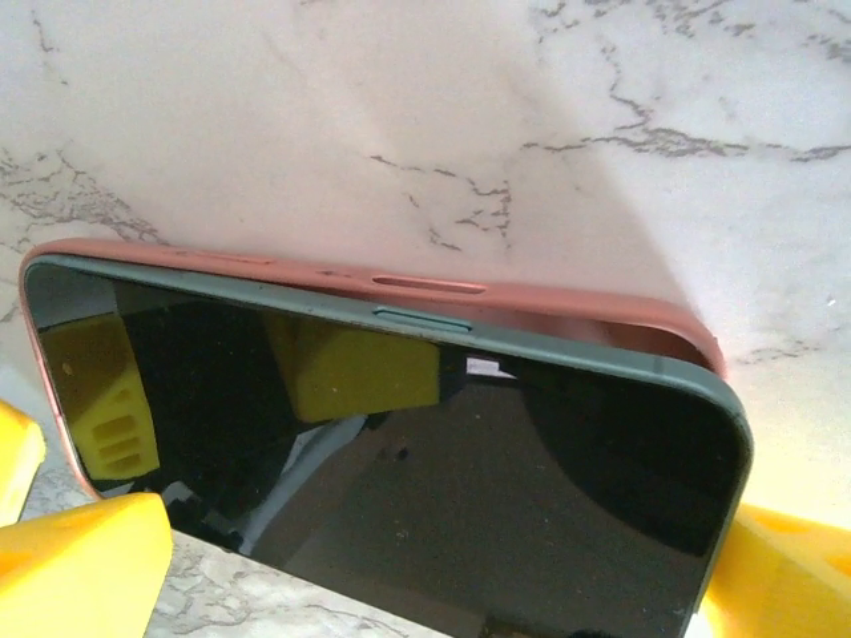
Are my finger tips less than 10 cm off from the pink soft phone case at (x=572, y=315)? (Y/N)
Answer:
Y
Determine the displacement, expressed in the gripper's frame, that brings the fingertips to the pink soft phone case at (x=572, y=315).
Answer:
right 2.5 cm, up 3.4 cm and forward 1.5 cm
